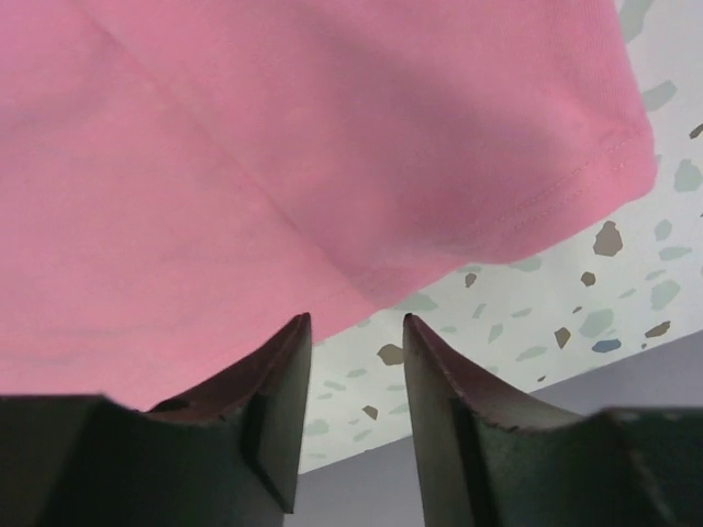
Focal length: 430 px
Q1. What depth would a depth sensor at the camera report for the pink hem seen at [439, 262]?
A: 7.2 inches
B: 10.7 inches
C: 4.8 inches
A1. A

Q2. Guess how far the spot at pixel [319, 314] is from the lens.
A: 7.8 inches
B: 35.9 inches
C: 21.6 inches
D: 13.0 inches
A2. A

Q3. Estimate the camera's range to the spot at pixel [86, 54].
A: 4.7 inches
B: 1.0 inches
C: 2.2 inches
A3. A

